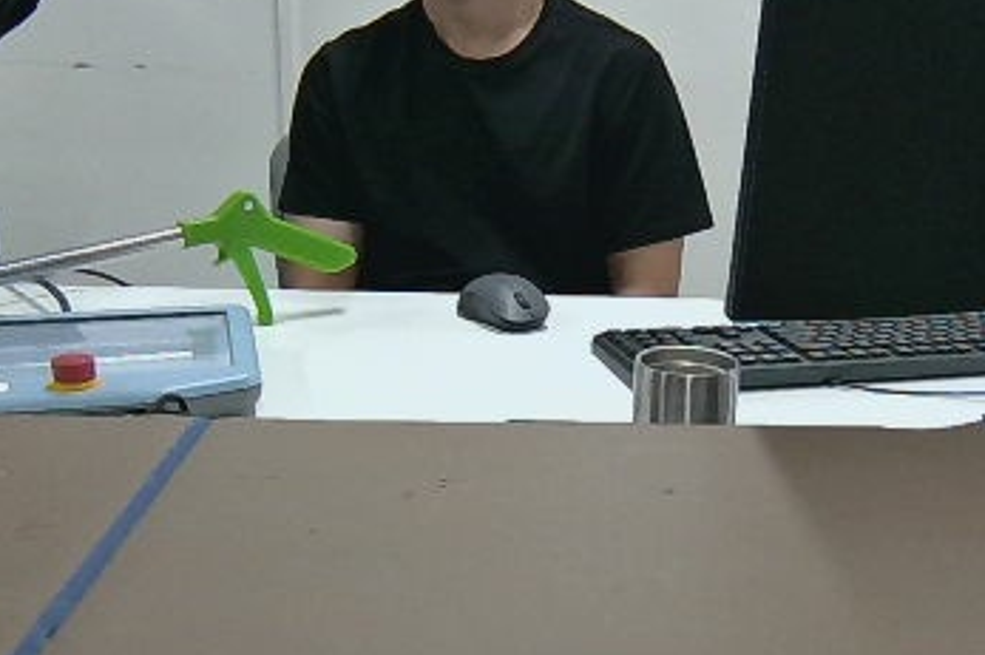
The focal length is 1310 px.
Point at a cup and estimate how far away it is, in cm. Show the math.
Location: (688, 384)
Opposite edges: (631, 385), (736, 385)
Size in pixels = 736 − 631 = 105 px
Real size ≈ 5.6 cm
Distance from the camera = focal length × real size ÷ size in pixels = 1310 × 5.6 ÷ 105 = 69.9 cm
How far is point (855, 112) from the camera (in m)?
0.70
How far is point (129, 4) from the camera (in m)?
2.34
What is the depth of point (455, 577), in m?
0.49
